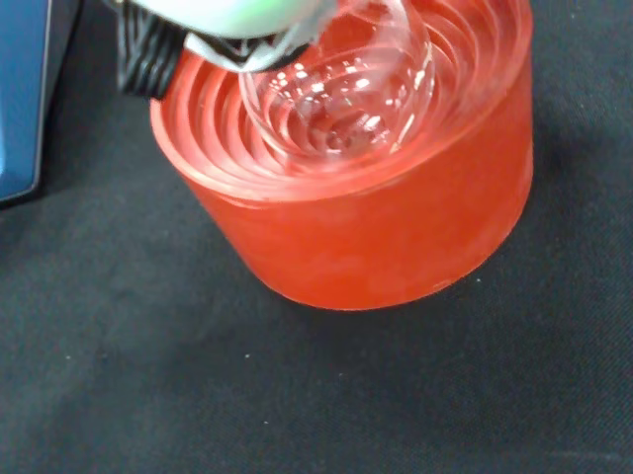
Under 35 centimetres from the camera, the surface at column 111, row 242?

Yes.

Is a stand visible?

Yes.

